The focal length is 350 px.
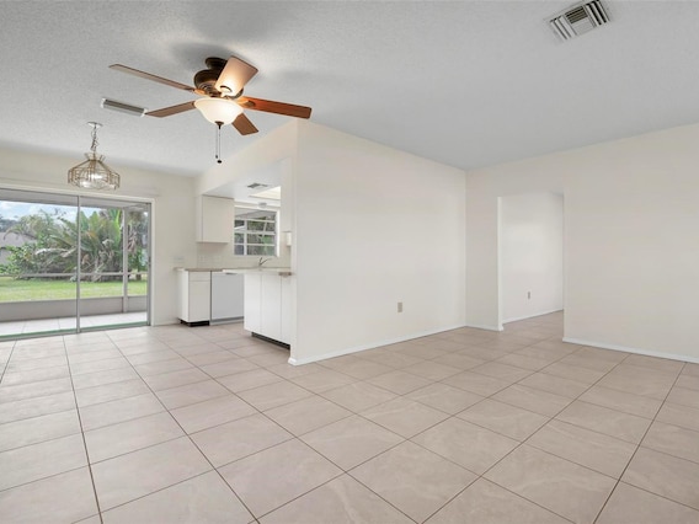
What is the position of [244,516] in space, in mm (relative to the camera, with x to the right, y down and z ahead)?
(-449, 1094, 1517)

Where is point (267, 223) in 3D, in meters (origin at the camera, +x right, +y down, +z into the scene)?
(-1.71, -0.82, 7.42)

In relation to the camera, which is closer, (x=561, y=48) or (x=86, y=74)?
(x=561, y=48)

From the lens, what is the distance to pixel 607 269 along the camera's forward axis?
13.8 feet

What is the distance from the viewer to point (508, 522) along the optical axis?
1432 mm

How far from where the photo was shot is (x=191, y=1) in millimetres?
2016

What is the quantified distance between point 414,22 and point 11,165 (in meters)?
5.67

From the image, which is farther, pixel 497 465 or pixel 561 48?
pixel 561 48

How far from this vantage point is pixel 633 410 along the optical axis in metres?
2.46

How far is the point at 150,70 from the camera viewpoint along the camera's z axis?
2.78m

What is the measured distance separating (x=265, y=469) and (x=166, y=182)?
5.61 meters

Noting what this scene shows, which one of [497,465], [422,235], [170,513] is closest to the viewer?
[170,513]

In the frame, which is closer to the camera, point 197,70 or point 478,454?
point 478,454

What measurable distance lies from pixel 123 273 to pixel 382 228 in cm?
480

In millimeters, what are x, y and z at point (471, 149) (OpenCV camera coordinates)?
(1675, -1531, 4639)

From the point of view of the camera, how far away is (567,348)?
13.9 ft

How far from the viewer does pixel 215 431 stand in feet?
7.52

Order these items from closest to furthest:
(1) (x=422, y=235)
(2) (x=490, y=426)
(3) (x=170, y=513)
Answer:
(3) (x=170, y=513), (2) (x=490, y=426), (1) (x=422, y=235)

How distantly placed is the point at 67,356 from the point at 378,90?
4.48 metres

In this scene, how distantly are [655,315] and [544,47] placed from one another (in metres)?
3.41

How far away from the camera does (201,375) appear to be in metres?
3.40

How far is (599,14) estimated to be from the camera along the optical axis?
2.00 metres

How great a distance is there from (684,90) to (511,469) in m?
3.49
